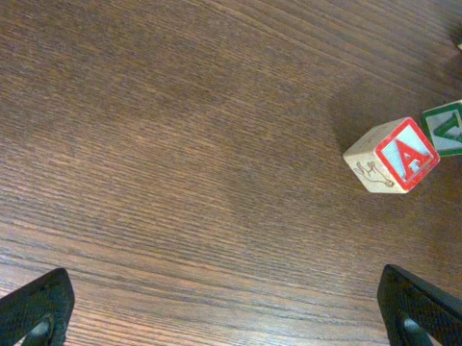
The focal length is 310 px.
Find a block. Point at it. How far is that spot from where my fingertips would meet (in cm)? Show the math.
Where the fingertips would meet: at (224, 284), depth ~ 9.5 cm
Block: at (391, 158), depth ~ 16.1 cm
Forward = object depth - fingertip depth = 16.1 - 9.5 = 6.6 cm
Right of the fingertips ~ 8.5 cm
Down from the fingertips ~ -4.2 cm
Total distance = sqrt(forward**2 + right**2 + down**2) = sqrt(6.6**2 + 8.5**2 + (-4.2)**2) = 11.6 cm
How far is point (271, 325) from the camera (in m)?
0.176
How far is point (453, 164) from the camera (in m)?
0.202
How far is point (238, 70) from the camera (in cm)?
18.0
